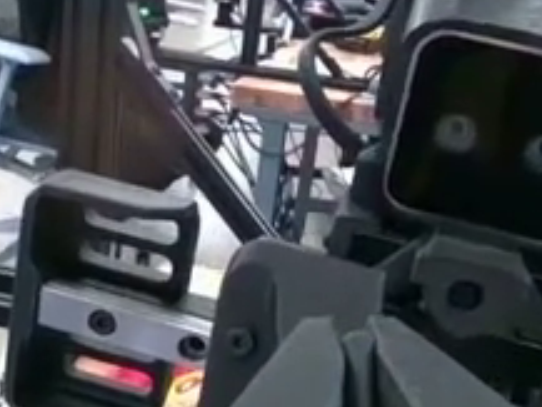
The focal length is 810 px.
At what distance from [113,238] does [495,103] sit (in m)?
0.086

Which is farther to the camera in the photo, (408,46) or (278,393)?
(408,46)

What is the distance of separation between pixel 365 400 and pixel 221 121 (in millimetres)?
1977

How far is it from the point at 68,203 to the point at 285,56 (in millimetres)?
2176

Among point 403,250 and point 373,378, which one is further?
point 403,250

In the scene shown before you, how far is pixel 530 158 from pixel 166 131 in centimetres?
44.6

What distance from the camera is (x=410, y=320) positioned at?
0.170m

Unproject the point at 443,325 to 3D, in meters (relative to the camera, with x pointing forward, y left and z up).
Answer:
(0.169, -0.036, -0.026)

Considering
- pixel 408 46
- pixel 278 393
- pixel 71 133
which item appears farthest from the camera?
pixel 71 133

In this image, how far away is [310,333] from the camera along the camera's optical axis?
99 millimetres

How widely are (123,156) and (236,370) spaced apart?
45.7 cm

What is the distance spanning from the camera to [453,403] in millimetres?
78

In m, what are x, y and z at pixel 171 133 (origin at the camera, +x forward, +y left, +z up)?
(0.594, 0.072, 0.051)

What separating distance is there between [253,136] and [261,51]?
0.268 m

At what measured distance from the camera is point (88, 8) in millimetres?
559

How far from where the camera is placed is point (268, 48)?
225.7 centimetres

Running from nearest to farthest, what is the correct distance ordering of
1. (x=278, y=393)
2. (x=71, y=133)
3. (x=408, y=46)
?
1. (x=278, y=393)
2. (x=408, y=46)
3. (x=71, y=133)

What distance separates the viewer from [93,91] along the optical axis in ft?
1.892

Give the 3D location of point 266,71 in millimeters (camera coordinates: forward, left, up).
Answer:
(2031, 12, 329)

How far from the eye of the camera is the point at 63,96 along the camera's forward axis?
57.8cm

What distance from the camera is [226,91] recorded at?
199.4cm

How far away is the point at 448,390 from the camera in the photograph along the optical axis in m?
0.081

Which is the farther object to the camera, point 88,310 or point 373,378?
point 88,310
